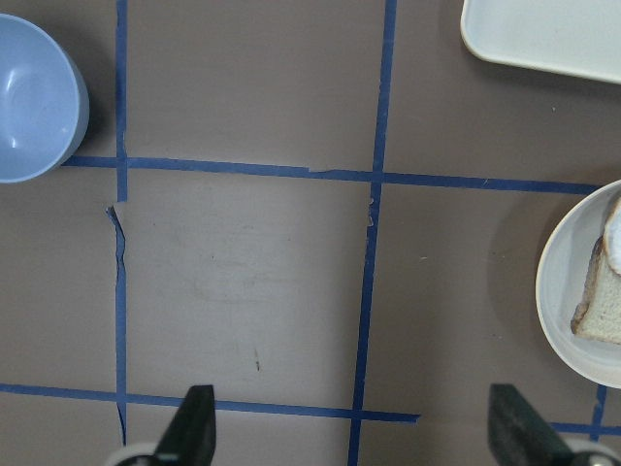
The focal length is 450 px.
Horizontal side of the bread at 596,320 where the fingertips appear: left
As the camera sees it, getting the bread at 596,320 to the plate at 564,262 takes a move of 0.028 m left, 0.054 m up and 0.004 m forward.
